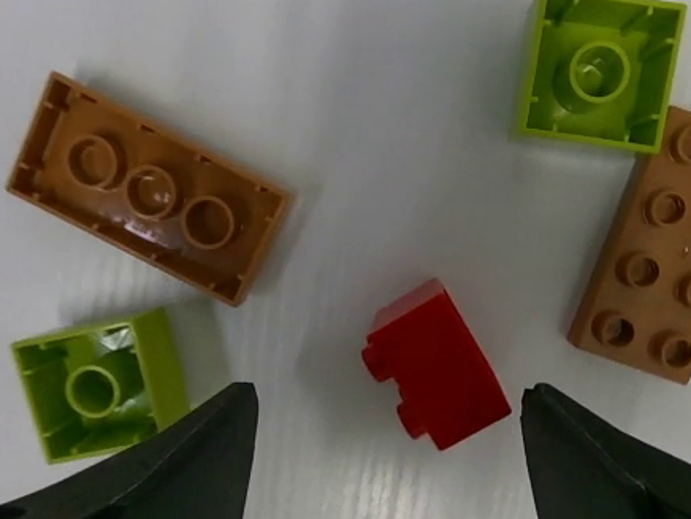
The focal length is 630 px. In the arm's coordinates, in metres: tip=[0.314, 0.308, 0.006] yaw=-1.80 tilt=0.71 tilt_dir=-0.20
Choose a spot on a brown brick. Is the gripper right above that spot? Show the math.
Brown brick: at (679, 245)
Spot straight below the gripper: (386, 404)
Error right in the picture ~ 0.071 m
Error up in the picture ~ 0.037 m
Picture right, in the arm's axes = (cos(yaw), sin(yaw)) = (cos(-1.80), sin(-1.80)) = (-0.227, -0.974)
Picture up, in the arm's axes = (-sin(yaw), cos(yaw)) = (0.974, -0.227)
Move = error right * picture right + error up * picture up = 0.071 * (-0.227, -0.974) + 0.037 * (0.974, -0.227) = (0.020, -0.078) m
Target = tip + move = (0.314, 0.308) + (0.020, -0.078) = (0.334, 0.230) m
Length of the move = sqrt(0.020**2 + (-0.078)**2) = 0.081 m
Lined up (within 0.02 m)? 0.081 >= 0.02, so no
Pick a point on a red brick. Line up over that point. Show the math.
Red brick: at (433, 361)
Spot straight below the gripper: (386, 404)
Error right in the picture ~ 0.010 m
Error up in the picture ~ 0.013 m
Picture right, in the arm's axes = (cos(yaw), sin(yaw)) = (cos(-1.80), sin(-1.80)) = (-0.227, -0.974)
Picture up, in the arm's axes = (-sin(yaw), cos(yaw)) = (0.974, -0.227)
Move = error right * picture right + error up * picture up = 0.010 * (-0.227, -0.974) + 0.013 * (0.974, -0.227) = (0.010, -0.013) m
Target = tip + move = (0.314, 0.308) + (0.010, -0.013) = (0.324, 0.295) m
Length of the move = sqrt(0.010**2 + (-0.013)**2) = 0.016 m
Already lined up (within 0.02 m)? 0.016 < 0.02, so yes
